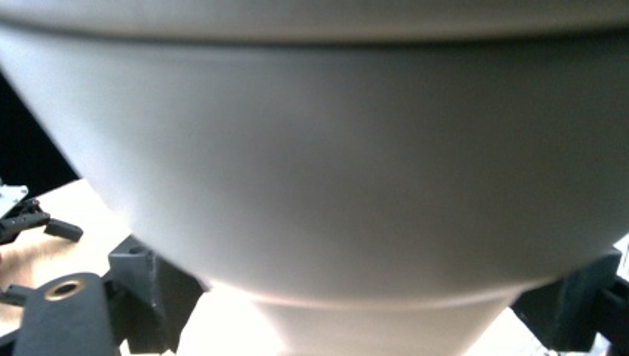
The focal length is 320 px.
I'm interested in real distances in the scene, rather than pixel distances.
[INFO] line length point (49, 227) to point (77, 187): 13 cm.
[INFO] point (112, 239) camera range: 43 cm.
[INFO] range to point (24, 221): 39 cm.
